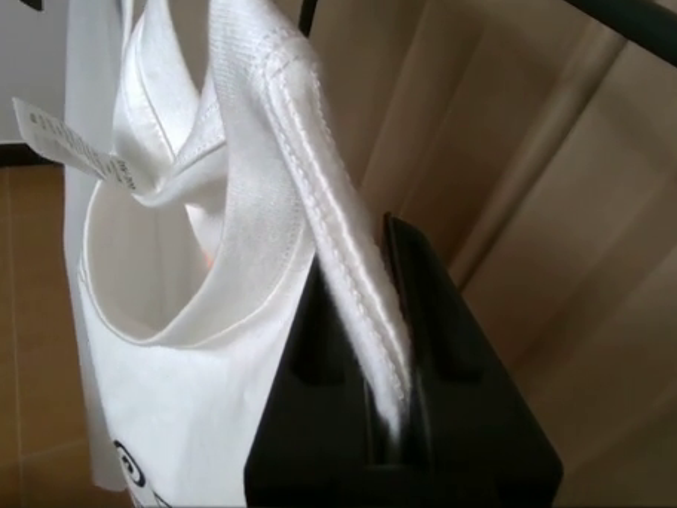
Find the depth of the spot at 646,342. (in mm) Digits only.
617
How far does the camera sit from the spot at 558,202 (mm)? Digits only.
668
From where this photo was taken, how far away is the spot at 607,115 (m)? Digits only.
0.586
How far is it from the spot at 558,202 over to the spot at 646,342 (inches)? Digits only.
8.5
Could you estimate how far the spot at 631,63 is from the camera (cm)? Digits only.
54.9
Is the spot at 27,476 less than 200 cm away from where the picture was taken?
Yes.
